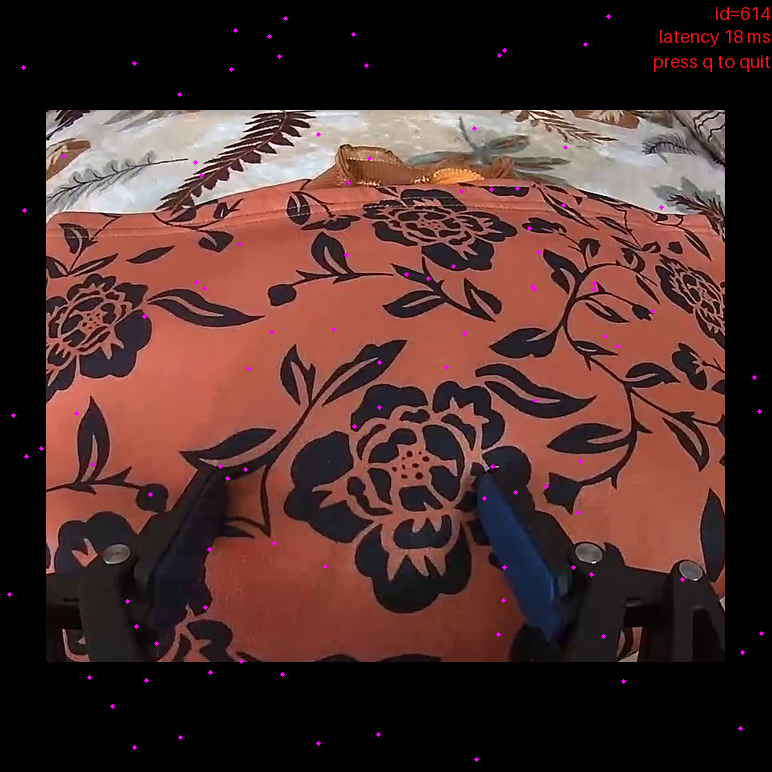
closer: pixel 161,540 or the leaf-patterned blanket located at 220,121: pixel 161,540
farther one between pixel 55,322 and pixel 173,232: pixel 173,232
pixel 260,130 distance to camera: 295 millimeters
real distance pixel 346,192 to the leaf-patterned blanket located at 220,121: 226 millimeters
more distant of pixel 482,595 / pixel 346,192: pixel 346,192
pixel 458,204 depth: 204 millimeters
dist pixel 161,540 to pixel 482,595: 84 millimeters
